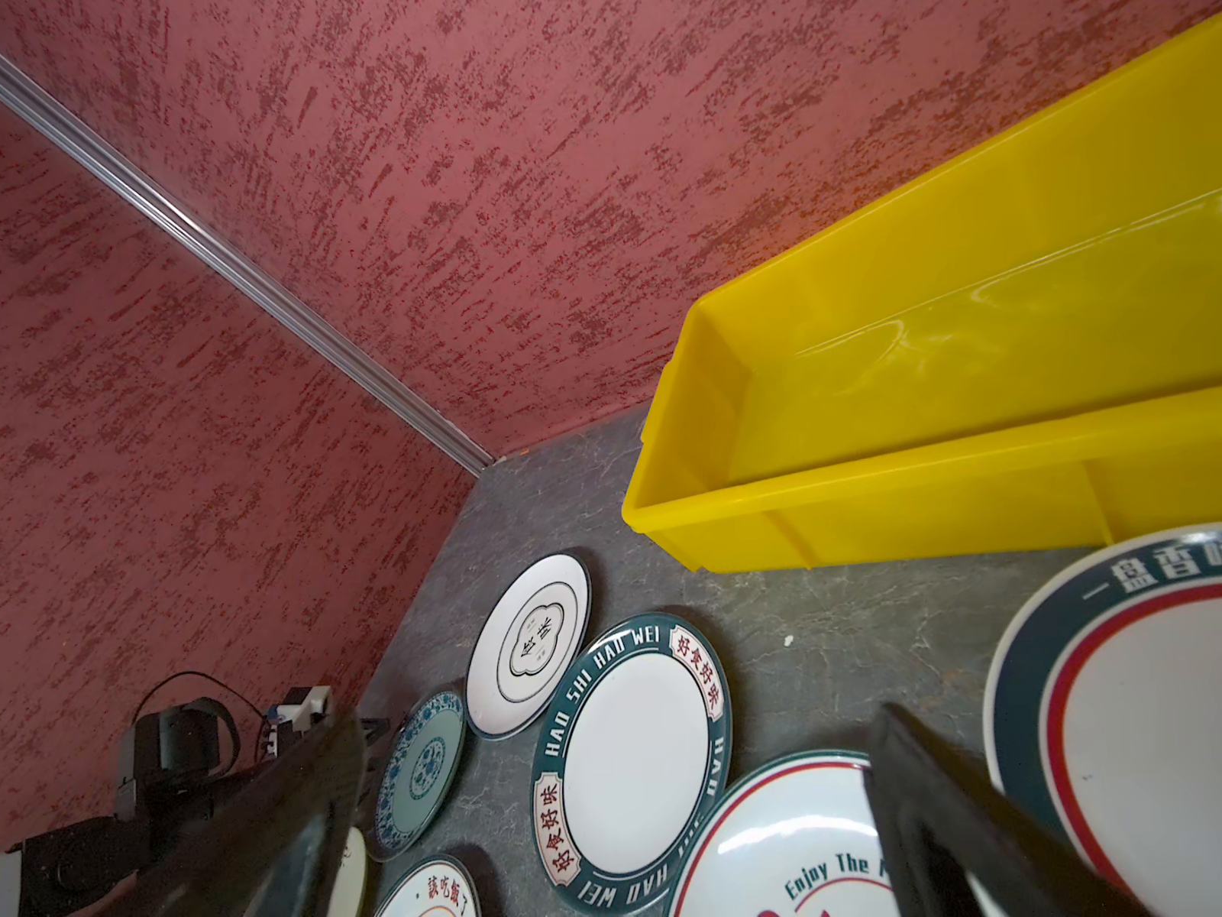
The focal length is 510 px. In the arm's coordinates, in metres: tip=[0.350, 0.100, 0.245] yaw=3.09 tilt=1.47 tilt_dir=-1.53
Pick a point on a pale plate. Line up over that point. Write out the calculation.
Pale plate: pixel (1169, 737)
Spot straight below the gripper: below the image
Offset right in the image ≈ 0.096 m
Offset up in the image ≈ 0.059 m
Image right, in the arm's axes = (cos(yaw), sin(yaw)) = (cos(3.09), sin(3.09)) = (-0.999, 0.052)
Image up, in the arm's axes = (-sin(yaw), cos(yaw)) = (-0.052, -0.999)
Move = offset right × image right + offset up × image up = 0.096 × (-0.999, 0.052) + 0.059 × (-0.052, -0.999) = (-0.099, -0.054) m
Target = tip + move = (0.350, 0.100) + (-0.099, -0.054) = (0.251, 0.046) m
Length of the move = √((-0.099)² + (-0.054)²) = 0.113 m
Already lined up (within 0.02 m)? 0.113 ≥ 0.02, so no
